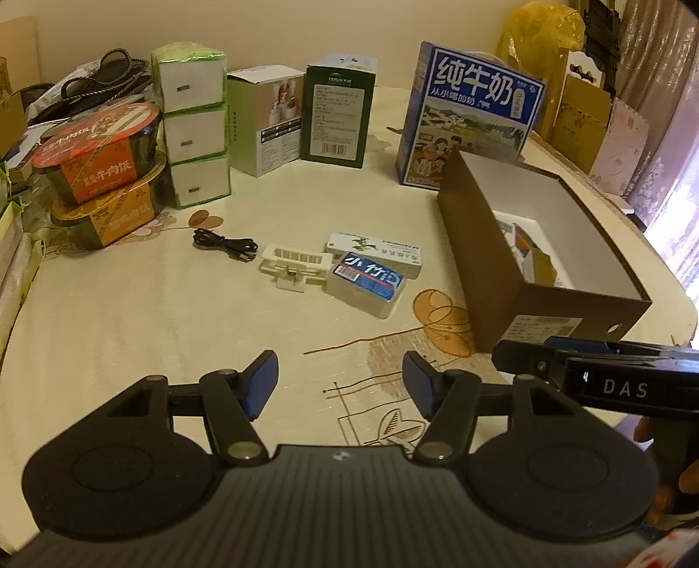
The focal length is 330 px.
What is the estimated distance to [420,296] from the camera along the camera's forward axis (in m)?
0.410

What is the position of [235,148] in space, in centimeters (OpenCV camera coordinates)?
(-19.7, -24.2, 55.7)

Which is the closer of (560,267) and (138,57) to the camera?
(560,267)

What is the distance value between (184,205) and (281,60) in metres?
0.869

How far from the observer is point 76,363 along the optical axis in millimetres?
275

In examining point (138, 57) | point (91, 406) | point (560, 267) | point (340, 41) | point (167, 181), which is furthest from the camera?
point (340, 41)

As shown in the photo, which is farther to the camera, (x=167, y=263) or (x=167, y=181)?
(x=167, y=181)

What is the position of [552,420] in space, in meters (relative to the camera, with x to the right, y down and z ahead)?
(0.051, 0.035, 0.061)

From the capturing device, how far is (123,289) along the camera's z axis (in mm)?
359

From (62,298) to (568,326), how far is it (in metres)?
0.656

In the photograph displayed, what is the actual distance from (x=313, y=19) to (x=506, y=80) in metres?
0.861

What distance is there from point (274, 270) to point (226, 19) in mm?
1044

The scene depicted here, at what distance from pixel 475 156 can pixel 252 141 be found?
0.395 meters

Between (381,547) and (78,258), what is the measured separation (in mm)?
543

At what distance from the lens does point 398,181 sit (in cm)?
61.8

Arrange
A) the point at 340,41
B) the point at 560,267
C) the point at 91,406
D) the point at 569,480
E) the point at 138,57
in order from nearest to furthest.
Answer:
the point at 569,480 < the point at 91,406 < the point at 560,267 < the point at 138,57 < the point at 340,41

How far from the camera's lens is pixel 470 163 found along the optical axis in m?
0.530

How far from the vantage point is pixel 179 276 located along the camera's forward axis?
386 millimetres

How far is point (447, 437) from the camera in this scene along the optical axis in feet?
0.209

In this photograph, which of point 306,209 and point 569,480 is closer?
point 569,480

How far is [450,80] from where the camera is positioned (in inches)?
17.86

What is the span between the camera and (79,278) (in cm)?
35.9

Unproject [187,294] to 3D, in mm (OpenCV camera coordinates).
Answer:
(-187, 21, 368)
